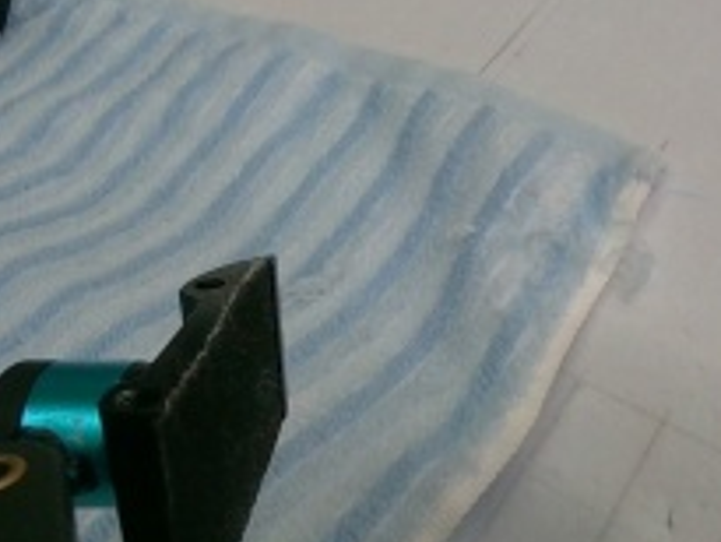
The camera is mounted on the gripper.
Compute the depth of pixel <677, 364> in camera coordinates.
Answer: 158mm
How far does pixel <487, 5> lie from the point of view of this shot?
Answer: 245mm
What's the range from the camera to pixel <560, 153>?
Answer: 201mm
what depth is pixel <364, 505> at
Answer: 155mm
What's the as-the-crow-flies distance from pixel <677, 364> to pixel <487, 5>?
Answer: 140mm
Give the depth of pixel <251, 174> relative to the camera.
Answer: 220mm
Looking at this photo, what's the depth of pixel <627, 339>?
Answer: 164mm
